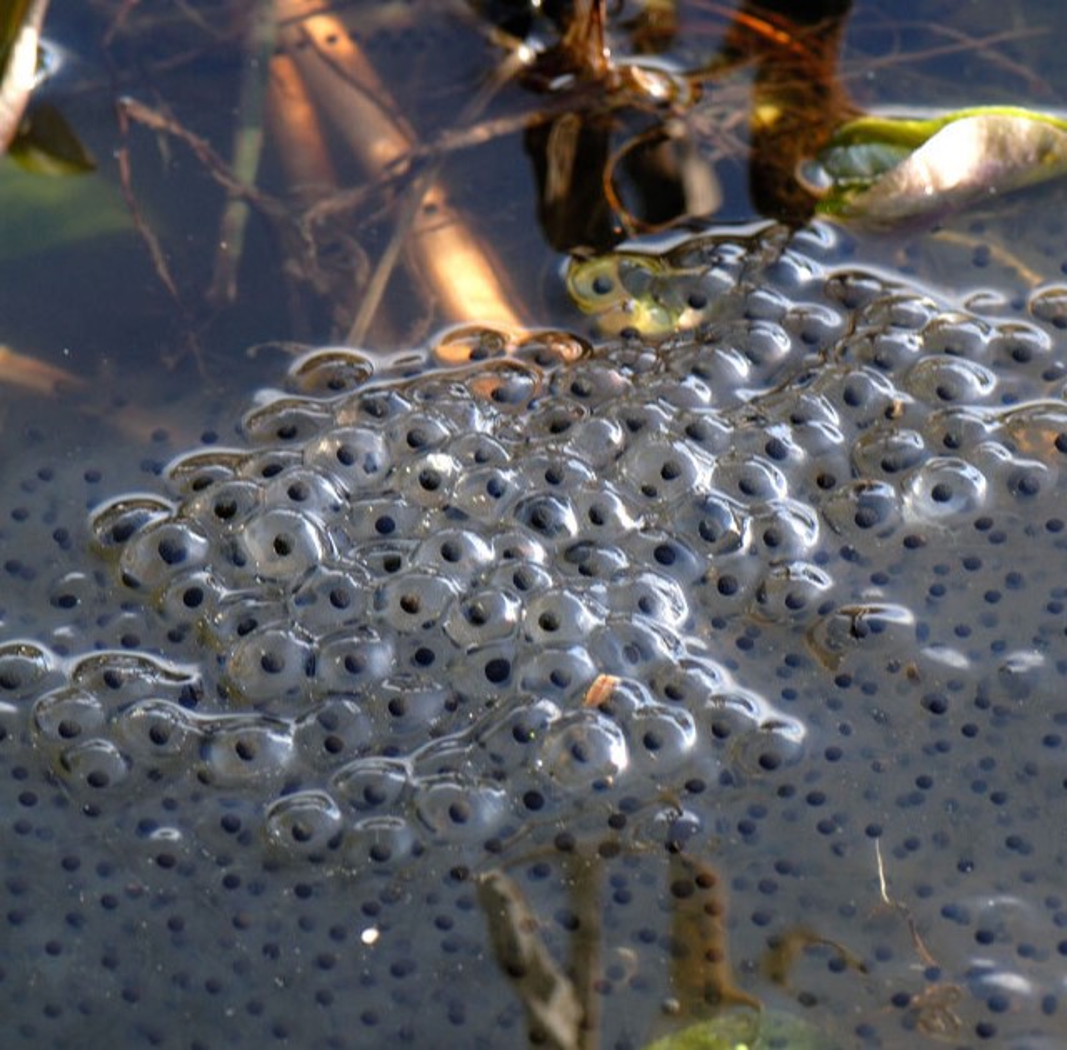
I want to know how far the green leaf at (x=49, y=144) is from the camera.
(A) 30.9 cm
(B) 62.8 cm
(A) 30.9 cm

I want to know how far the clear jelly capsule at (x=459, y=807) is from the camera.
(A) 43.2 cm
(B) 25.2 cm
(B) 25.2 cm

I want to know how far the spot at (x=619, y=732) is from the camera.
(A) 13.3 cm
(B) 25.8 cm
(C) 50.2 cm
(B) 25.8 cm

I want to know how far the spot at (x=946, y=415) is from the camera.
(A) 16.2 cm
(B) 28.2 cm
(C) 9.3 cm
(B) 28.2 cm

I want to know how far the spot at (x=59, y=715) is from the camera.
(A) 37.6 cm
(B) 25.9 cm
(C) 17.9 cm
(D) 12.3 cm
(B) 25.9 cm

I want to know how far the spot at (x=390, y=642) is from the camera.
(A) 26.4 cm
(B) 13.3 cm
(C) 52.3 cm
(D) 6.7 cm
(A) 26.4 cm

